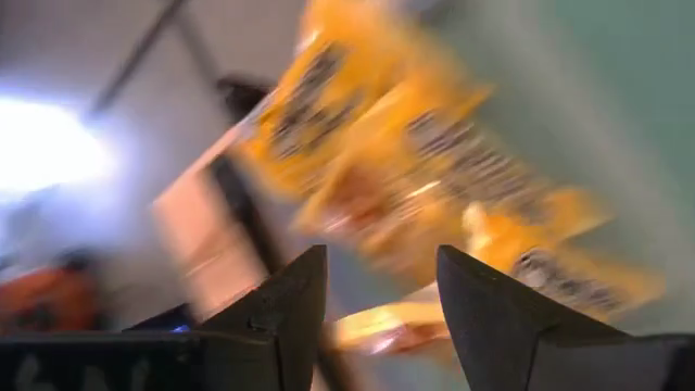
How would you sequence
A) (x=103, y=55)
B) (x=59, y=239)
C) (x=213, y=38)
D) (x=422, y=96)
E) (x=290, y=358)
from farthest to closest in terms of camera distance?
(x=59, y=239), (x=103, y=55), (x=213, y=38), (x=422, y=96), (x=290, y=358)

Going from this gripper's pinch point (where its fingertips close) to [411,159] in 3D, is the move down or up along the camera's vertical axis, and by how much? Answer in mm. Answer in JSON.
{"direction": "up", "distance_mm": 41}

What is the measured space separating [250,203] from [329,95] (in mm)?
157

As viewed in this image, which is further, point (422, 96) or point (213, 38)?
point (213, 38)

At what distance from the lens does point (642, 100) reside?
19.8cm

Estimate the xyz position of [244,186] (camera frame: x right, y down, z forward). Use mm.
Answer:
(-95, -11, 316)

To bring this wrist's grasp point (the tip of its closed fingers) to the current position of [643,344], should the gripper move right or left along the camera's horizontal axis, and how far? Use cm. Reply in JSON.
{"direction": "right", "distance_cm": 2.3}

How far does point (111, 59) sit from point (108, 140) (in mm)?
412

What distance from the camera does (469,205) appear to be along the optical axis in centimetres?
18.9

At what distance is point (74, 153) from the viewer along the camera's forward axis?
2.011 meters

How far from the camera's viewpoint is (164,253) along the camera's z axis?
1.734 metres

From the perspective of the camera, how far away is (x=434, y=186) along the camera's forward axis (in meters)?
0.195

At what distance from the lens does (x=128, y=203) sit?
1.823m

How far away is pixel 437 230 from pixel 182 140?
1.600 metres

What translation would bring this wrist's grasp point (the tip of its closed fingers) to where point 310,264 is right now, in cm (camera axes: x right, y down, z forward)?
(-2.0, -0.2, -1.9)

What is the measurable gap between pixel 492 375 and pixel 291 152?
0.182 meters

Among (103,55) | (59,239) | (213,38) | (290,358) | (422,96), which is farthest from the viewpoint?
(59,239)

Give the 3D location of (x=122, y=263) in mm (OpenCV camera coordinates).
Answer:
(-1270, 359, 1938)

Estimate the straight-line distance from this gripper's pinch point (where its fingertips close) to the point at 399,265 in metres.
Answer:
0.111

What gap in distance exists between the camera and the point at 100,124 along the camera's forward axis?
1.849 metres

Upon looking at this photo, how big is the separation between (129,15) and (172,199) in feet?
5.596

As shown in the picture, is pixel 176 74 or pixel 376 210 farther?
pixel 176 74

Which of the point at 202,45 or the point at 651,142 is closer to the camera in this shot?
the point at 651,142

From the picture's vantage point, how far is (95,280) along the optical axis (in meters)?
2.110

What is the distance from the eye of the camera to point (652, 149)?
0.199 metres

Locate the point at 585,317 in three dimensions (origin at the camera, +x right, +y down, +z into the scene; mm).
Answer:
(43, 21, 63)

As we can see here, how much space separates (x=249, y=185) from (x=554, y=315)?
28.6 centimetres
